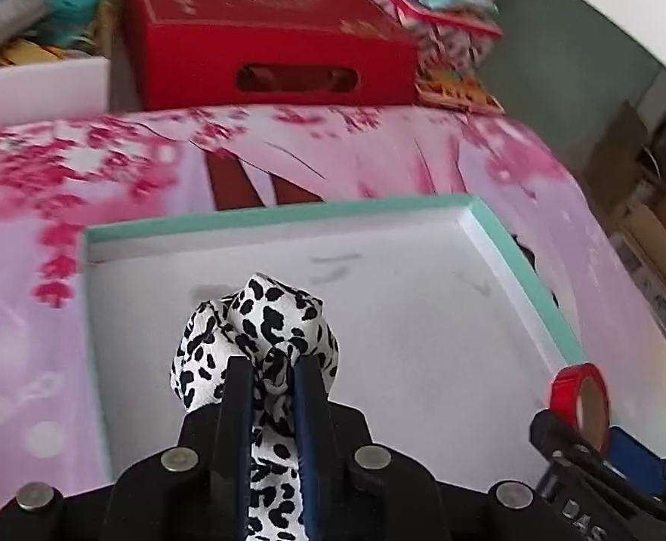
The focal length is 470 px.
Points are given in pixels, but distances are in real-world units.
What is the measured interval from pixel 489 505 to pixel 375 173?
13.09 inches

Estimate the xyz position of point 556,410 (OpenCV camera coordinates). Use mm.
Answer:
(115, 71, 210)

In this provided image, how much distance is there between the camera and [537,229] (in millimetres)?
409

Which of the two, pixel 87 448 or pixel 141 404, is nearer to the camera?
pixel 87 448

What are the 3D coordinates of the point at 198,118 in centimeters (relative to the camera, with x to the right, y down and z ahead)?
(-11.2, -12.9, 36.4)

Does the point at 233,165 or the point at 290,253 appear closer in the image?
the point at 290,253

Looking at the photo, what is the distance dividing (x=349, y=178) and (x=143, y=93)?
23.2 cm

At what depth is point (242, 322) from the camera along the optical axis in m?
0.138

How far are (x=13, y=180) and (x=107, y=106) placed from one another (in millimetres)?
124

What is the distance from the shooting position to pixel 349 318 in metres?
0.287

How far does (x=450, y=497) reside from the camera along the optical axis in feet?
0.256

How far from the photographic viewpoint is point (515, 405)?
28.5 centimetres

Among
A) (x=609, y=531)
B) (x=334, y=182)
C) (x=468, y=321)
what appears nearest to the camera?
(x=609, y=531)

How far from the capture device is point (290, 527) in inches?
4.86

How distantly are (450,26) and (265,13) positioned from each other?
0.953ft

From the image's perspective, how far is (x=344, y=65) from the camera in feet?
1.625

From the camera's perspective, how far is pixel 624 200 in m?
1.441

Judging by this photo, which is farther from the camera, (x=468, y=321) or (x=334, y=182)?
(x=334, y=182)

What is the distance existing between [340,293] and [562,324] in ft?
0.542

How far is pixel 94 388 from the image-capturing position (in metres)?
0.184

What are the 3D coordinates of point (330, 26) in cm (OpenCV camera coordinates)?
(0.4, -27.2, 47.1)

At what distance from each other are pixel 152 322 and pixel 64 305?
53mm

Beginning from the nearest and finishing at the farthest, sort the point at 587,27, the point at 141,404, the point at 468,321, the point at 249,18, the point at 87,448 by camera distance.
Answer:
the point at 87,448 → the point at 141,404 → the point at 468,321 → the point at 249,18 → the point at 587,27
